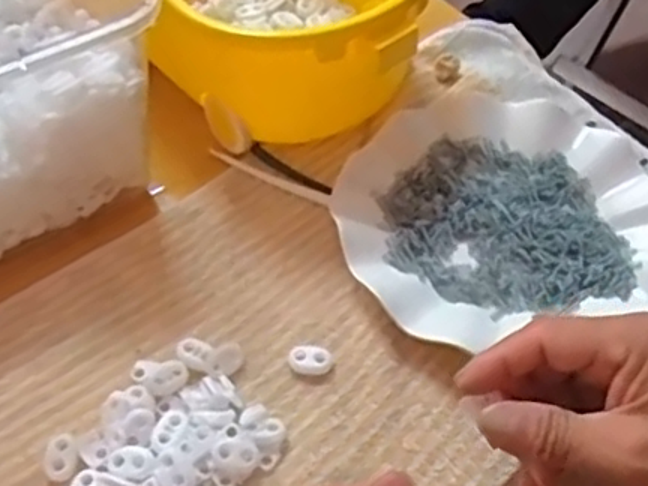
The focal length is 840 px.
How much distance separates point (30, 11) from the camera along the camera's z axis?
0.513m

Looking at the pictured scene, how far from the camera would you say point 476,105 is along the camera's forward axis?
0.525 m

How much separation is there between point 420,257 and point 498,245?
4.6 cm

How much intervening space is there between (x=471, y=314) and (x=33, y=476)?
23.1 cm

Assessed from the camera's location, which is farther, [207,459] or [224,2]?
[224,2]

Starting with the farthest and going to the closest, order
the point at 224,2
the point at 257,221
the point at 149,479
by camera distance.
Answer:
the point at 224,2
the point at 257,221
the point at 149,479

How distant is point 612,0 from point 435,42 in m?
0.754

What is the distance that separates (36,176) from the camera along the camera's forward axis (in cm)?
43.4

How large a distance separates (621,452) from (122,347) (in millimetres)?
251

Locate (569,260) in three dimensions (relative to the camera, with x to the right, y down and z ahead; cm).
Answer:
(13.5, 1.0, 46.0)

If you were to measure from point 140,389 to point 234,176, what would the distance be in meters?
0.152

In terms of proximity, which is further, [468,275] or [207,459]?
[468,275]

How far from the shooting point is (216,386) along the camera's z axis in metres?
0.415

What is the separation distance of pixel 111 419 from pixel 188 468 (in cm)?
4.5

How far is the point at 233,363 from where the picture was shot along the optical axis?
1.423ft

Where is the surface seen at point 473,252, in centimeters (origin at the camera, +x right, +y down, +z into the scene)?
(8.4, 0.5, 47.2)

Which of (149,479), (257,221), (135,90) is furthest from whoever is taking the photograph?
(257,221)

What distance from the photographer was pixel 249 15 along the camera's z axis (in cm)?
58.7

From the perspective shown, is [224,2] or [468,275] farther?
[224,2]

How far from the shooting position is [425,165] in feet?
1.636

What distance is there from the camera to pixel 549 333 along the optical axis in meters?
0.348

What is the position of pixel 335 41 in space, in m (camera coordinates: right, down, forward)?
(0.006, -0.107, 0.446)

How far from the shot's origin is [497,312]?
449mm
